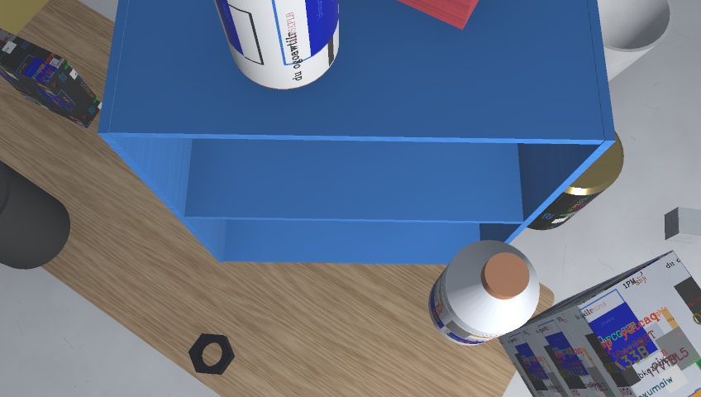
distance camera the box at (46,79) -> Approximately 514 mm.
The bottle at (484,293) or the nut at (200,347): which one is farther away from the camera? -> The nut.
The nut at (200,347) to the box at (46,79), how far? -> About 262 mm, straight-line.
camera-to-point (25,370) minus camera-to-point (363,150)? -> Estimated 91 mm.
distance camera point (484,204) -> Around 421 mm.
Am I right that the cube at (683,225) is closer to the camera than point (562,319), or not? Return a boolean. -> False
Which is the closer of the two, point (131,155) or point (73,340)? -> Point (131,155), it seems.
camera to point (265,225) distance pls -> Point (265,225) sits about 560 mm away.
